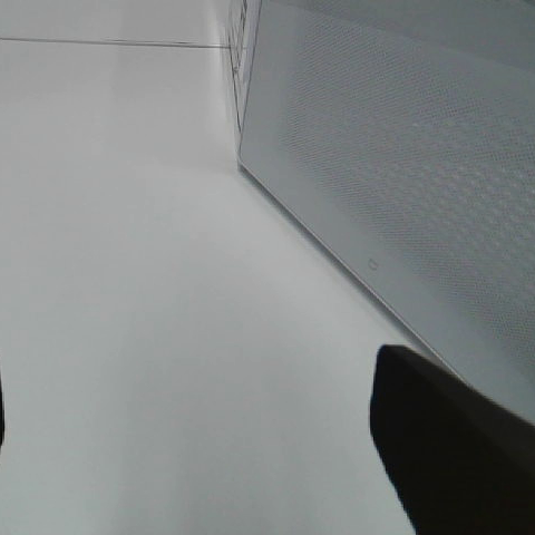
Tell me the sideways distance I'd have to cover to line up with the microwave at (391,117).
0.133 m right.

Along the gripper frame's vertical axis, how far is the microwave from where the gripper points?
0.023 m up.

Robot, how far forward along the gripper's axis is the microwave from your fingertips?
About 0.252 m.

